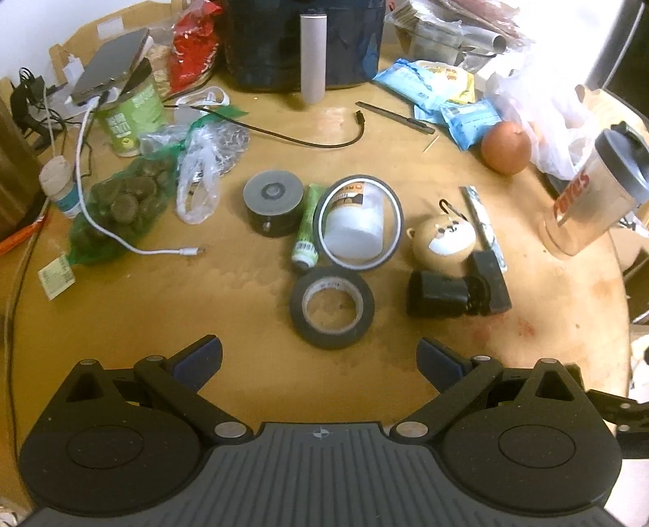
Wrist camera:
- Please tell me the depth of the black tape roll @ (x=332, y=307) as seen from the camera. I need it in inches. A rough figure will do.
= 11
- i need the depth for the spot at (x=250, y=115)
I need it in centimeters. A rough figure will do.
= 41
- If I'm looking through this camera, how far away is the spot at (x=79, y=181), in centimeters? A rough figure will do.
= 23
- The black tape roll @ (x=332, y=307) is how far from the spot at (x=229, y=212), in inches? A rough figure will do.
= 6
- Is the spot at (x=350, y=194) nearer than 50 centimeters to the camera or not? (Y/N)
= Y
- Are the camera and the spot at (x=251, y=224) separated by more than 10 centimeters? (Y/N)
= Y
